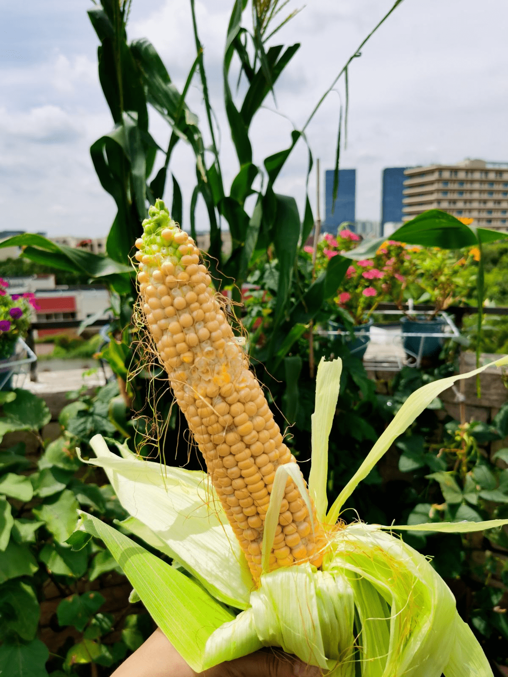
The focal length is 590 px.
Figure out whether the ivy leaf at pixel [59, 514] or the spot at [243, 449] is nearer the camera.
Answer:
Pretty sure it's the spot at [243, 449].
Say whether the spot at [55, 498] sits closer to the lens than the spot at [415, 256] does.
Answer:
yes
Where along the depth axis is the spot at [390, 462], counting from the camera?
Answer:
The depth is 155.5 cm.
